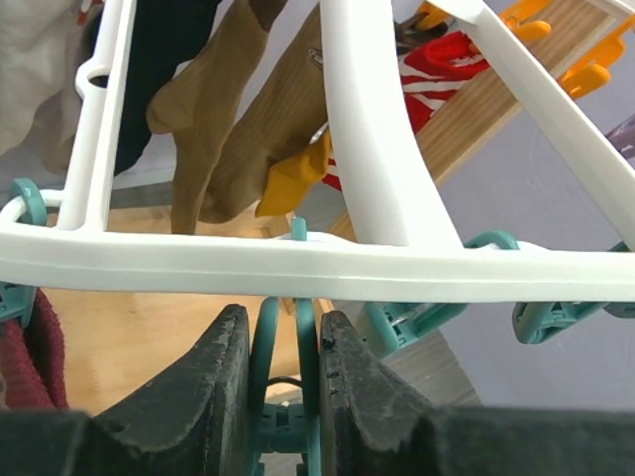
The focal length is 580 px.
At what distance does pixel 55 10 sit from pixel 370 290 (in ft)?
1.199

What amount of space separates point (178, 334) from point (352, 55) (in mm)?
494

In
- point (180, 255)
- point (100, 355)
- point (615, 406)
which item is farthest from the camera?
point (615, 406)

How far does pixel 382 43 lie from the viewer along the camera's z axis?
0.188 metres

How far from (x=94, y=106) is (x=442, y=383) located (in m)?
0.699

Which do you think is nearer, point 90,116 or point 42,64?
point 90,116

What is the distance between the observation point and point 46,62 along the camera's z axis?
42.6 centimetres

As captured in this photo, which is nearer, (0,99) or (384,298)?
(384,298)

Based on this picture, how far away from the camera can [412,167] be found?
6.32 inches

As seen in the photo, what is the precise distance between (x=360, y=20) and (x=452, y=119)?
286 mm

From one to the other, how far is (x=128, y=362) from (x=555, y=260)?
0.519m

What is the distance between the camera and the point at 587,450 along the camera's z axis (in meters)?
0.033

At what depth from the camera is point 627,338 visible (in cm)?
66.5

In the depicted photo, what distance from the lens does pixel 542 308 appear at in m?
0.143

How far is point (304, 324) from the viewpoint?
0.409 feet

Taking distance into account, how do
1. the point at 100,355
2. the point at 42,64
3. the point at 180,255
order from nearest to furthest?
1. the point at 180,255
2. the point at 42,64
3. the point at 100,355

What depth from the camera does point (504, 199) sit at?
751 millimetres

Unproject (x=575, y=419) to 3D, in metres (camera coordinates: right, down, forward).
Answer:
(0.015, 0.011, 0.035)

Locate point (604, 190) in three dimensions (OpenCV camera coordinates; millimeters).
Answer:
(100, -17, 206)

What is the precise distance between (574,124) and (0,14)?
14.26 inches

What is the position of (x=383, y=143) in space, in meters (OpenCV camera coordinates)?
(0.018, -0.026, 0.163)

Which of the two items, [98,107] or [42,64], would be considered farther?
[42,64]

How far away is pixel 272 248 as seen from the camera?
117 mm
